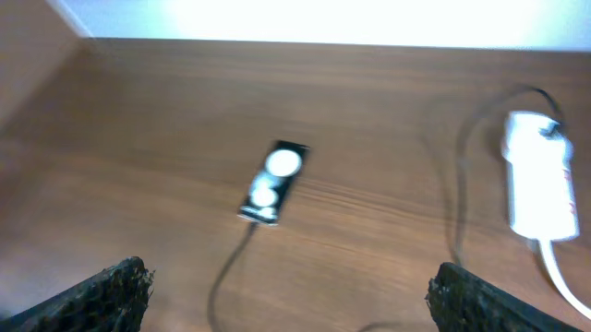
the socket seen at 535,188 camera range (mm)	418
spatial distance the socket seen at 535,188 to the phone seen at 273,183 (mm)	392
lens-to-phone seen at 273,183 distance (mm)	532
